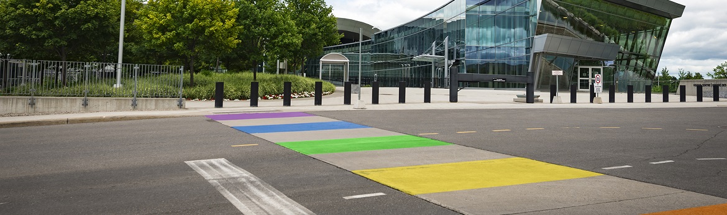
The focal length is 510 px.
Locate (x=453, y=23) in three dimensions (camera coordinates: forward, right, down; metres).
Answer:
(53.72, 9.51, -8.85)

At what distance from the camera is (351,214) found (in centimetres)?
450

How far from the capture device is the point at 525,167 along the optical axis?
7109 millimetres

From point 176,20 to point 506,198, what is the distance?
24.7 metres

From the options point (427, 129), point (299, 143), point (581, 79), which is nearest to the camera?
point (299, 143)

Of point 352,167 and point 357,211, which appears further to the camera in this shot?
point 352,167

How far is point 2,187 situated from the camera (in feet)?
18.8

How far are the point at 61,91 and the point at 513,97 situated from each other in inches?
1053

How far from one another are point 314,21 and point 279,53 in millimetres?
10460

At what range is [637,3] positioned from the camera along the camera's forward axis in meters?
49.6

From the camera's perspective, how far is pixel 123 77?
18.6m

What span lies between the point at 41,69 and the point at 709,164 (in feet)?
63.4

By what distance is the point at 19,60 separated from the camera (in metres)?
17.7

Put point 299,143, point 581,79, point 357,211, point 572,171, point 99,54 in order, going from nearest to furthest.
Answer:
point 357,211 < point 572,171 < point 299,143 < point 99,54 < point 581,79

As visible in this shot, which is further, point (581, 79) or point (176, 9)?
point (581, 79)

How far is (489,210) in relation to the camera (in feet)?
15.3

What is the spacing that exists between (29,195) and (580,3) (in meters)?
48.7

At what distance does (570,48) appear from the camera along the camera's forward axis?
46188 millimetres

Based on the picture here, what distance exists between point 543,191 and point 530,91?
21167mm

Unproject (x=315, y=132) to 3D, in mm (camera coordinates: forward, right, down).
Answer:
(11680, -1109, 565)

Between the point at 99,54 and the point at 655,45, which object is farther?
the point at 655,45

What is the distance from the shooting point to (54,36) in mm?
28578

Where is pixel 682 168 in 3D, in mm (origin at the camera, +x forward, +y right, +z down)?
(6996, 4402, 844)
